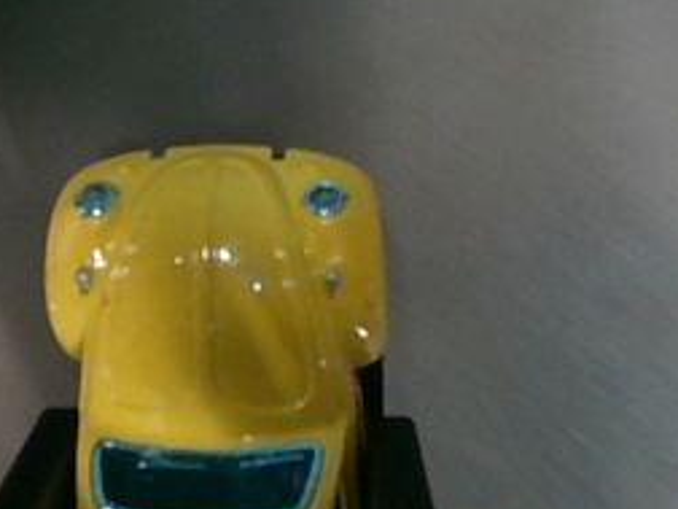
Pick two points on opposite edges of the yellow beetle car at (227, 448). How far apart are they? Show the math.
Real size ≈ 3.8 cm
Edges: (79, 448), (361, 448)
Size in the image = 361 - 79 = 282 px
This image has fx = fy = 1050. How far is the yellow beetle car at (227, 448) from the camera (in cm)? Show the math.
Distance = focal length * real size / size in the image = 1050 * 3.8 / 282 = 14.1 cm
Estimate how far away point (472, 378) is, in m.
0.19
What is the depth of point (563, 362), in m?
0.18
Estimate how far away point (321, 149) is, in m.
0.18
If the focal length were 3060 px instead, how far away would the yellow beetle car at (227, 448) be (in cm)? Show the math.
Distance = focal length * real size / size in the image = 3060 * 3.8 / 282 = 41.2 cm
